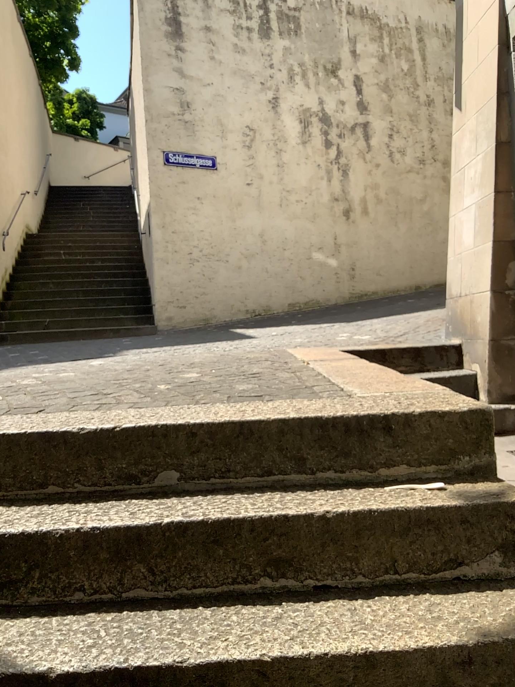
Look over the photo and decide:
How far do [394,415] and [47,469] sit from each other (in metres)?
0.98

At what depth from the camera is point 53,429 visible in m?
1.62

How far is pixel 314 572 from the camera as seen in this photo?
1.38m

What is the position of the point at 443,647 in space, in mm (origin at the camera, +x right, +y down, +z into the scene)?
(361, 590, 1125)

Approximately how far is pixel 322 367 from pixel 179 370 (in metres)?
0.67

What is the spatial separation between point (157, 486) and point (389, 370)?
107cm

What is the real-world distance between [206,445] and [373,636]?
666 millimetres

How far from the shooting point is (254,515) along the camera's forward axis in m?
1.38

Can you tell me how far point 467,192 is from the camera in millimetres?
3756

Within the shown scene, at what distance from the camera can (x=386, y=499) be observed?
1.44 m

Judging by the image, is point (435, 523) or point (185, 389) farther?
point (185, 389)

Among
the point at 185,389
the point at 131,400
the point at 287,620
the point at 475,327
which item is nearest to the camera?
the point at 287,620

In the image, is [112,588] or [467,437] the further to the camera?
[467,437]

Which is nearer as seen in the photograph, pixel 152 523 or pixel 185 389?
pixel 152 523

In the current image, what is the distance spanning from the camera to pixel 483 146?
360cm

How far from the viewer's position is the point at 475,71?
11.8 ft

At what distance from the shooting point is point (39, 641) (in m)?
1.20

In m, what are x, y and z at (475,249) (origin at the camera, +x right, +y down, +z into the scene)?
(1.41, -0.61, 3.75)

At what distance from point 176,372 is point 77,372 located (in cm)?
47

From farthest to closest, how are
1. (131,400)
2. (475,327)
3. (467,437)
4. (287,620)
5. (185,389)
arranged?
(475,327), (185,389), (131,400), (467,437), (287,620)

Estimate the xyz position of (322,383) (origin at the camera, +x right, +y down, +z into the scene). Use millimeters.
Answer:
(241, 151, 2158)

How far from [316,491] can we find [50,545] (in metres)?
0.67

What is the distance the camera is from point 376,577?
4.54 feet
